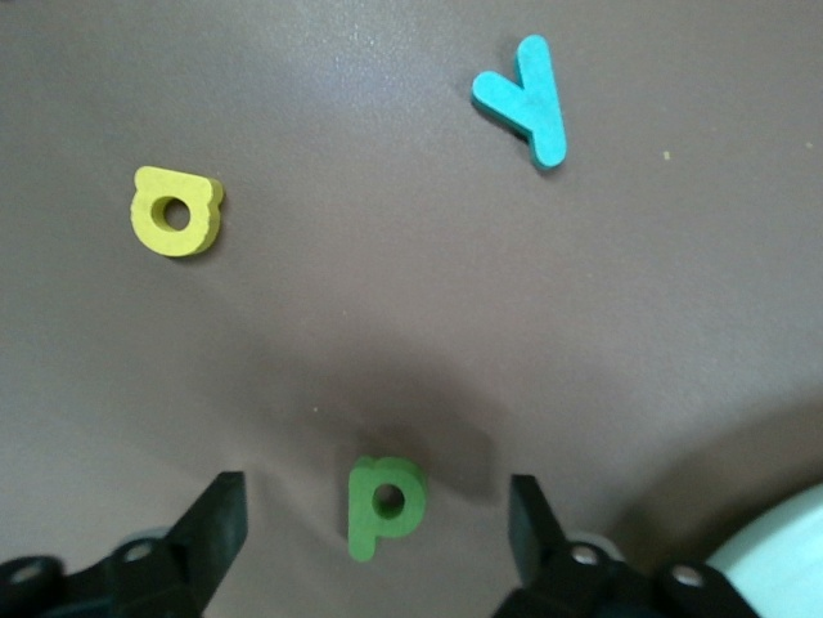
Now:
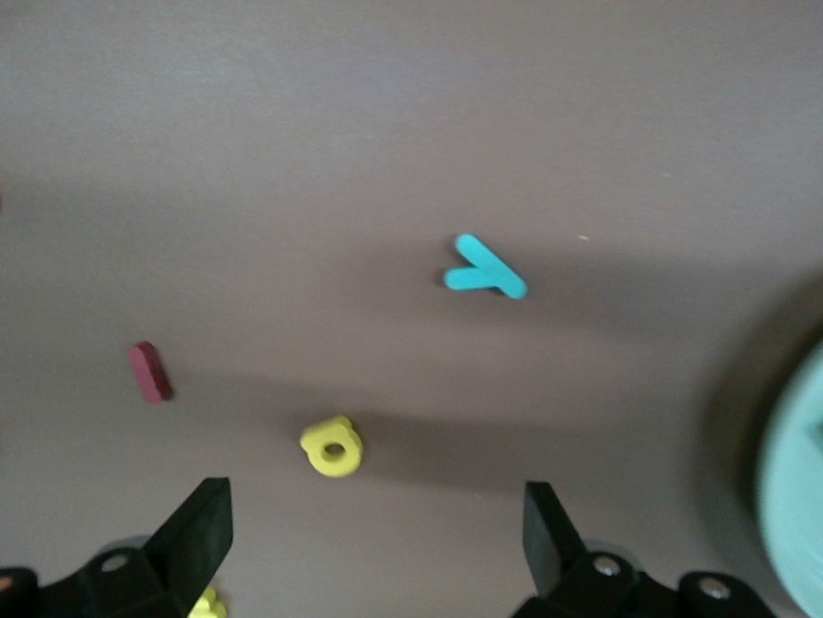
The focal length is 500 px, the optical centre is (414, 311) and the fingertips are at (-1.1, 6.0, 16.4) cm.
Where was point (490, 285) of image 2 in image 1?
[524, 123]
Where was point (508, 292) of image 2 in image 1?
[540, 150]
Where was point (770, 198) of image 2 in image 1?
out of view
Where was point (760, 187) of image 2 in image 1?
out of view
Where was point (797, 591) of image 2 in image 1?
out of view
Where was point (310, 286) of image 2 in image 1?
out of view
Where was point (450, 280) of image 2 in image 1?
[482, 83]
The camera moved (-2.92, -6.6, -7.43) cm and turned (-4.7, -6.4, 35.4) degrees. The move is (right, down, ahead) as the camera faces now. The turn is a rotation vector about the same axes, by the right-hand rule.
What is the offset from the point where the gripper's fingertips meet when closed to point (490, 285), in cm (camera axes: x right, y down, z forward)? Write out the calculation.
In image 1: (524, 123)
Lens distortion: small
Corrected for the turn = (524, 123) rotated by (4.7, 6.4, -35.4) degrees = (435, 25)
Parallax in y = 25 - 285 = -260 px
Pixels from centre = 25 - 311 = -286 px
Depth = (focal length * move down - pixels from centre * move ahead) / parallax = (500 * (-6.6) - (-286) * (-7.43)) / (-260) = (-3300 - 2124.98) / (-260) = -5424.98 / (-260) = 20.9 cm
Right of the camera = (x - centre x) * depth / focal length = (490 - 414) * 20.9 / 500 = 3.2 cm
Down from the camera = (y - centre y) * depth / focal length = (285 - 311) * 20.9 / 500 = -1.1 cm
Offset = (right, down, depth) - fingertips = (3.2, -1.1, 20.9) - (-1.1, 6.0, 16.4) = (4.3, -7.1, 4.5) cm
Between the fingers? no
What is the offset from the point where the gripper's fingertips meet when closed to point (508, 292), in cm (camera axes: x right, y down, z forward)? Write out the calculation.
In image 1: (540, 150)
Lens distortion: small
Corrected for the turn = (540, 150) rotated by (4.7, 6.4, -35.4) degrees = (465, 38)
Parallax in y = 38 - 292 = -254 px
Pixels from centre = 38 - 311 = -273 px
Depth = (focal length * move down - pixels from centre * move ahead) / parallax = (500 * (-6.6) - (-273) * (-7.43)) / (-254) = (-3300 - 2028.39) / (-254) = -5328.39 / (-254) = 21.0 cm
Right of the camera = (x - centre x) * depth / focal length = (508 - 414) * 21.0 / 500 = 3.9 cm
Down from the camera = (y - centre y) * depth / focal length = (292 - 311) * 21.0 / 500 = -0.8 cm
Offset = (right, down, depth) - fingertips = (3.9, -0.8, 21.0) - (-1.1, 6.0, 16.4) = (5.0, -6.8, 4.6) cm
Between the fingers? no
